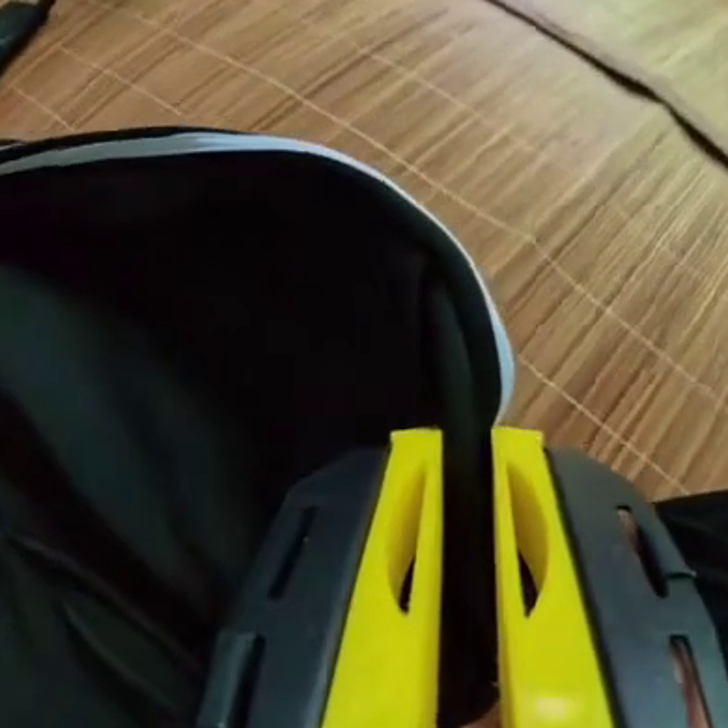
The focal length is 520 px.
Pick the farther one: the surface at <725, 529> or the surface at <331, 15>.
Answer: surface at <331, 15>
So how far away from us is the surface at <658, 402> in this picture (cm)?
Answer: 34.8
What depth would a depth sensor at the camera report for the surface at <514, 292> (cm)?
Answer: 38.6
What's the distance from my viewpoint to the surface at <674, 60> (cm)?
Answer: 48.5
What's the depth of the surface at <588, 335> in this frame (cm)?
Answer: 37.1
